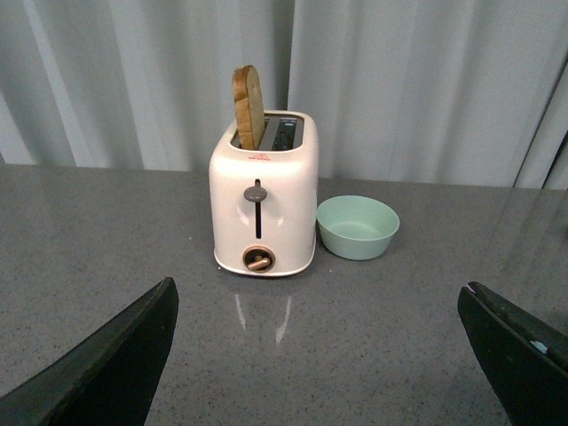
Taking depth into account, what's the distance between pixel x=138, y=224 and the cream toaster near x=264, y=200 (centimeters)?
28.9

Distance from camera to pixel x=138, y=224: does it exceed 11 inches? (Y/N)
Y

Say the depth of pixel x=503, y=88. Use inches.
24.0

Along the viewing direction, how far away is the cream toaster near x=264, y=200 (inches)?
15.2

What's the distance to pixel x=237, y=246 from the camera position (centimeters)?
42.5

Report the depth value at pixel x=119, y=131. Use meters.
0.729

